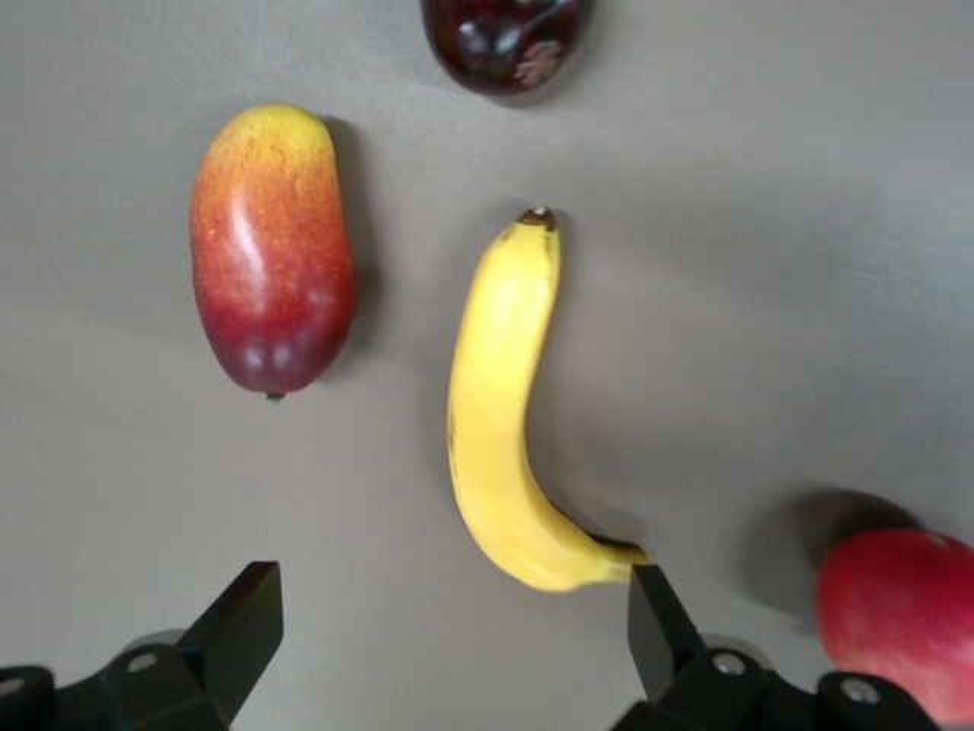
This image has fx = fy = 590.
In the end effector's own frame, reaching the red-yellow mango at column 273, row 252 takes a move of 7 cm left, 10 cm up and 7 cm forward.
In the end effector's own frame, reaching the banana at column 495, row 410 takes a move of 1 cm right, 4 cm up and 9 cm forward.
